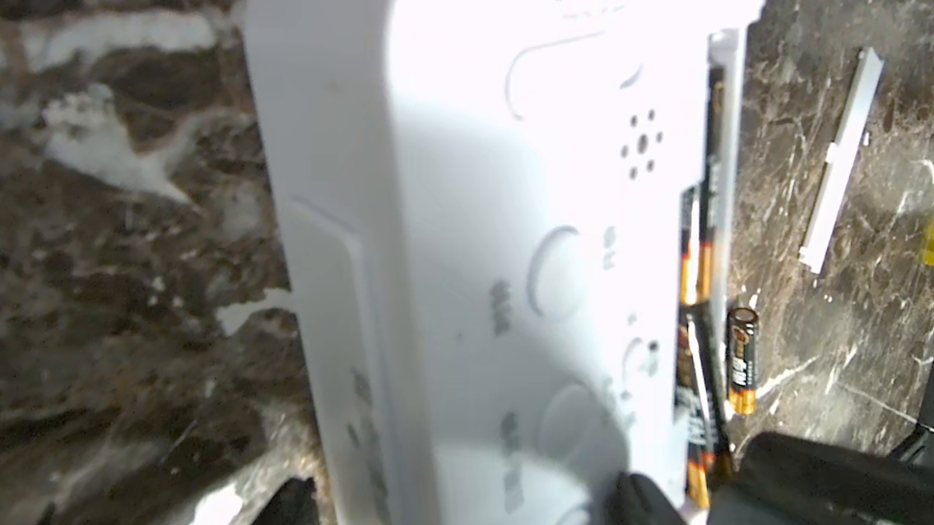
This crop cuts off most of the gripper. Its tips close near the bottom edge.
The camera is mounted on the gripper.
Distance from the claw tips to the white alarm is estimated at 7.6 centimeters.
